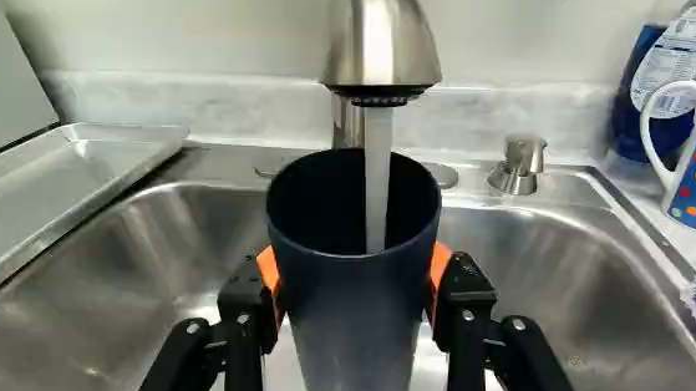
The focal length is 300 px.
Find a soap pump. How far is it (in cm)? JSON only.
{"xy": [518, 163], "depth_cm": 33.3}
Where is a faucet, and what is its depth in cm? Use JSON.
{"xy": [380, 28], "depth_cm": 11.6}
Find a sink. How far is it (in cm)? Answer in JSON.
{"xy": [589, 325], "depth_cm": 28.8}
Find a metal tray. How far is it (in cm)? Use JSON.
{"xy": [62, 184], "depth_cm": 36.3}
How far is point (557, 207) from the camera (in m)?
0.321
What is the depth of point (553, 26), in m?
0.356
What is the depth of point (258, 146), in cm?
44.9
